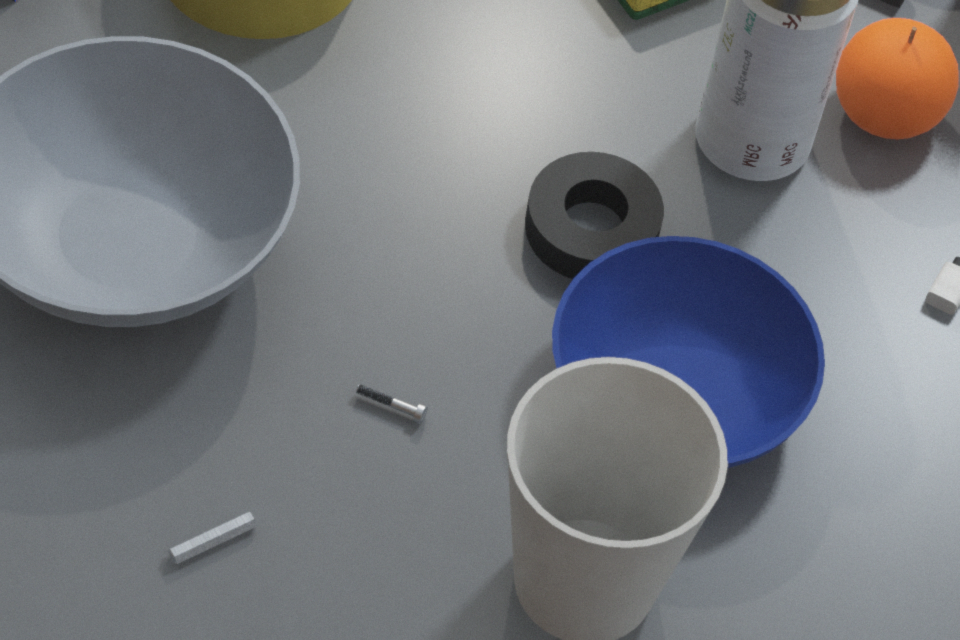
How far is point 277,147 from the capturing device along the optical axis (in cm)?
115.2

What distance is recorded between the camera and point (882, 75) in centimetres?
119.9

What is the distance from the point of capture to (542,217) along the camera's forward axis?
46.05 inches

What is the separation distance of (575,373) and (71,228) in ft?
0.956

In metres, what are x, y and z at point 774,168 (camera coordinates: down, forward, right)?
(-0.077, 1.203, 0.149)

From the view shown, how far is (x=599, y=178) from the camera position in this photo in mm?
1186

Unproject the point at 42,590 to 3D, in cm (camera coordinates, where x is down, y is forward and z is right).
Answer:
(12.0, 105.4, -19.4)

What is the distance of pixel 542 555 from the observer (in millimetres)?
997

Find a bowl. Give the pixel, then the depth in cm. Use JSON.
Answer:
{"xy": [702, 332], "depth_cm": 115.7}

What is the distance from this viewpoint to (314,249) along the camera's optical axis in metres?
1.171

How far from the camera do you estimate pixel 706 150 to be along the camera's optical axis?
1.214 metres

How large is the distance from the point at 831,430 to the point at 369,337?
0.225 metres

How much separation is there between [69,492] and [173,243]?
0.474ft

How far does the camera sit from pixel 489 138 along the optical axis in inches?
48.00

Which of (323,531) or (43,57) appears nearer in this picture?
(323,531)

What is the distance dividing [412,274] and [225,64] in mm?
137
